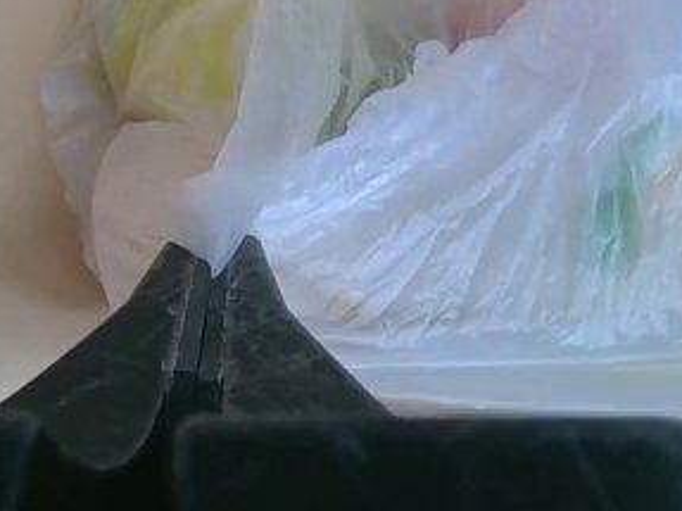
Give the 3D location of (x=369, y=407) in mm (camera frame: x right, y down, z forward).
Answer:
(2, 13, 83)

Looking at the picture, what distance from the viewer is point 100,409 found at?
0.079m

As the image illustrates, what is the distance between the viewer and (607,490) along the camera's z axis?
0.035m

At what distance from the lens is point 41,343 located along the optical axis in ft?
0.954

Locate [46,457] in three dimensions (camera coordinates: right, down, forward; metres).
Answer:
(-0.013, 0.009, 0.041)

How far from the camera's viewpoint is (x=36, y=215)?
0.936 ft

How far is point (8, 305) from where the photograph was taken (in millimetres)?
281

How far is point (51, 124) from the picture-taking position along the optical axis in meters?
0.285

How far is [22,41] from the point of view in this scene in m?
0.277

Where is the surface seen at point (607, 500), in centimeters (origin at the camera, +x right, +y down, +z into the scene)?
(0.9, 0.8, 3.5)

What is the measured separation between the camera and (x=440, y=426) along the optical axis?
36 millimetres

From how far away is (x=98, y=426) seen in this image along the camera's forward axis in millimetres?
74
